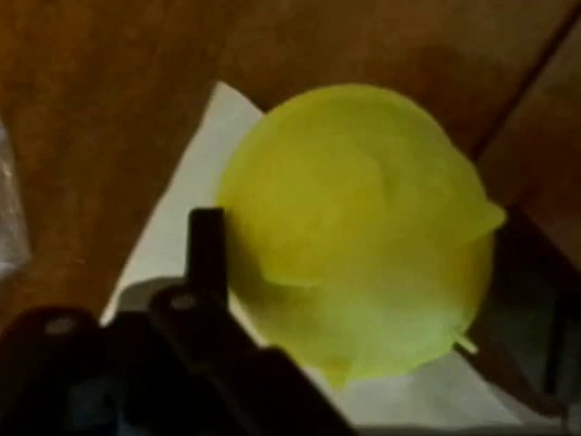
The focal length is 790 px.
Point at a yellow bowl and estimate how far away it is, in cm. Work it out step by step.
Location: (355, 230)
Endpoints: (330, 86), (396, 376)
Size in the image = √((396 − 330)² + (376 − 86)²) = 297 px
True size ≈ 5.7 cm
Depth = focal length × true size / size in the image = 790 × 5.7 / 297 = 15.2 cm
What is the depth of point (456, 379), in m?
0.20
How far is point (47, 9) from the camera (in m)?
0.26
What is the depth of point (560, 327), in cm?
12.9
